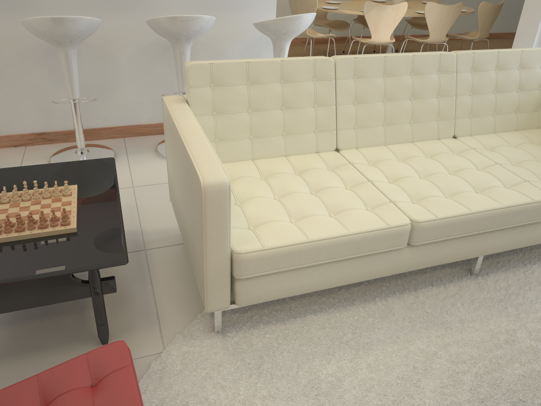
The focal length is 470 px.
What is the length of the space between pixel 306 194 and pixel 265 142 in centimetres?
42

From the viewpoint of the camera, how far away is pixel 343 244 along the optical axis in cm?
189

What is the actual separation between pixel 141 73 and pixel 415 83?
2019 mm

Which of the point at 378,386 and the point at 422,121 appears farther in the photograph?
the point at 422,121

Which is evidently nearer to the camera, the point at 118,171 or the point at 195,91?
the point at 195,91

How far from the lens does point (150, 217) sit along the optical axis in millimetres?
2718

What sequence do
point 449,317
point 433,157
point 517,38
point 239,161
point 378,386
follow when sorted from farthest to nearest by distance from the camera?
1. point 517,38
2. point 433,157
3. point 239,161
4. point 449,317
5. point 378,386

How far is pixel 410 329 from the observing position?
2044mm

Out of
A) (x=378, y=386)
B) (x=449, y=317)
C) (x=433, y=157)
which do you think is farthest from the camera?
(x=433, y=157)

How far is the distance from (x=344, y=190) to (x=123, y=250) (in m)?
1.02

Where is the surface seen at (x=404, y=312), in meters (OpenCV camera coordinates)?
(0.60, 0.49, 2.13)

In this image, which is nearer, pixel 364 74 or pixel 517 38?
pixel 364 74

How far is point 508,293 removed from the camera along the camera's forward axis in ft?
7.44

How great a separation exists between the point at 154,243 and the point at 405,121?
5.08 ft

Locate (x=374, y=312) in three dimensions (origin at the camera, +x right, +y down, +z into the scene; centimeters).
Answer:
(46, 49, 213)

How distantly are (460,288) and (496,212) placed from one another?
0.42 m

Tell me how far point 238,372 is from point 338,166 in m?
1.12

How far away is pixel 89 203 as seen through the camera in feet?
6.65

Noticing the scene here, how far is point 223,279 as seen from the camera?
1.79 m

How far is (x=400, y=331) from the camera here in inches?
80.2

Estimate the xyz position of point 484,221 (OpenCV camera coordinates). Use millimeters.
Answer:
(960, 81, 2111)

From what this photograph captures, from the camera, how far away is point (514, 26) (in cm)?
824

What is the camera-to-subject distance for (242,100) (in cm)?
231
